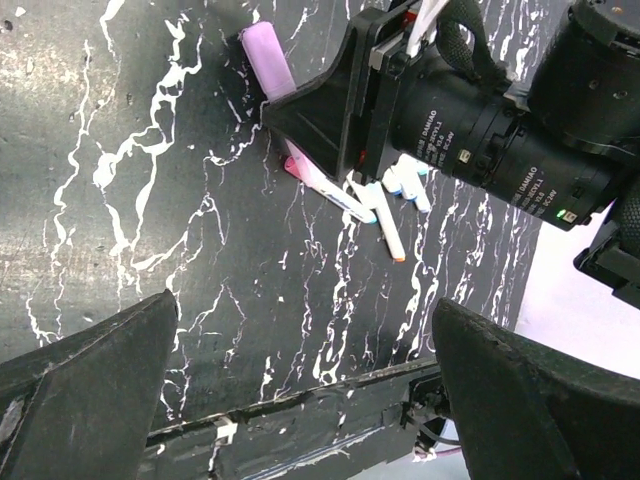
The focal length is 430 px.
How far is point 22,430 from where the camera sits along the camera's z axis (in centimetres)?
6.7

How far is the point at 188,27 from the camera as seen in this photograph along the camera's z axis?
0.870 feet

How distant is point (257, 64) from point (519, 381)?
259 millimetres

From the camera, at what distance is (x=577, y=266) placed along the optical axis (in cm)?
21.4

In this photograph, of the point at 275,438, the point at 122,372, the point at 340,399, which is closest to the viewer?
the point at 122,372

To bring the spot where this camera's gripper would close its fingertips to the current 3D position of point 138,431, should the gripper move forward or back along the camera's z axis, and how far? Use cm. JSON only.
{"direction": "back", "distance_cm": 3.6}

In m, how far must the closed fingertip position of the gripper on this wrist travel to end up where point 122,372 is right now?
0.063

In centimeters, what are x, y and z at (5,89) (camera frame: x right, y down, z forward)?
(-15.6, -7.5, 20.8)

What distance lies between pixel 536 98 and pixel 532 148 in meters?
0.028

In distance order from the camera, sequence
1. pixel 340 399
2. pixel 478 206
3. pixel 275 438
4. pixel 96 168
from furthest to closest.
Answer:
pixel 478 206, pixel 340 399, pixel 275 438, pixel 96 168

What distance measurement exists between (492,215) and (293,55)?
1.375ft

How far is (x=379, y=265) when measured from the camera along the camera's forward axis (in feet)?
1.514

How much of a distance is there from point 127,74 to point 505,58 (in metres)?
0.484

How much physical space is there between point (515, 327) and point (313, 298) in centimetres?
59.5

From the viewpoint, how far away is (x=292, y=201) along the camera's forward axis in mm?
356

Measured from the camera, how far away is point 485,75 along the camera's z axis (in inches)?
8.55

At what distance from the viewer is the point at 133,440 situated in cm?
11.0

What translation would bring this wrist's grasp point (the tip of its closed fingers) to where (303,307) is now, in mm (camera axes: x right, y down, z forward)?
(-9, 41, 244)

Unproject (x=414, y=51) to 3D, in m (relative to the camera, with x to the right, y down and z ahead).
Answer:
(0.045, -0.090, 0.208)

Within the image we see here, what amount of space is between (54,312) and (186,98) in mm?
153

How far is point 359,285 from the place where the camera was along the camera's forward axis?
44.4 centimetres

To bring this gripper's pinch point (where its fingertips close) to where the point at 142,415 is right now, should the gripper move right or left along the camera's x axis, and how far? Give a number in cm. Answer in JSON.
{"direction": "left", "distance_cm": 4.2}

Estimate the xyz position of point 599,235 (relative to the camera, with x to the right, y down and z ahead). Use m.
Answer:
(0.132, -0.002, 0.207)

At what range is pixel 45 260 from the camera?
0.236m

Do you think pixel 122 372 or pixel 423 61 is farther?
pixel 423 61

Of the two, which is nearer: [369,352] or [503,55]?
[369,352]

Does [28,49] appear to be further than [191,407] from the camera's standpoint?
No
